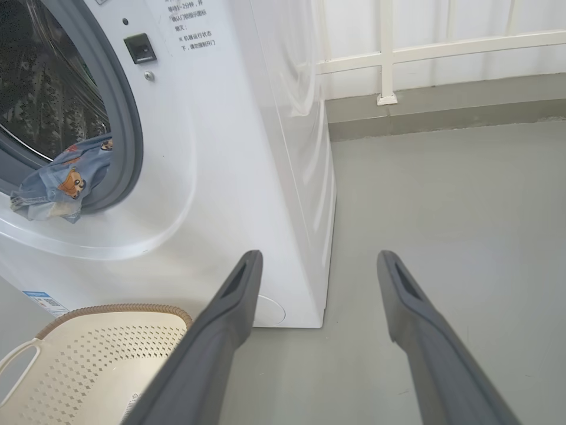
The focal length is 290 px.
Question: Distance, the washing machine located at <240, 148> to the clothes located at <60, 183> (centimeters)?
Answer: My estimate is 25.3 cm.

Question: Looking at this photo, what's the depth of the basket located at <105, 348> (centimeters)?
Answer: 51.4 cm.

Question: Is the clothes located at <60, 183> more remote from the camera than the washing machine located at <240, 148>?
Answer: yep

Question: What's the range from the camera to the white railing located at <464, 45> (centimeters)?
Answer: I'd say 79.7 cm.

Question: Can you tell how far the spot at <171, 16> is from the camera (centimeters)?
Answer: Its depth is about 21.0 cm.

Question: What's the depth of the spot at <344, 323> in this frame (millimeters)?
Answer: Estimated at 476 mm.

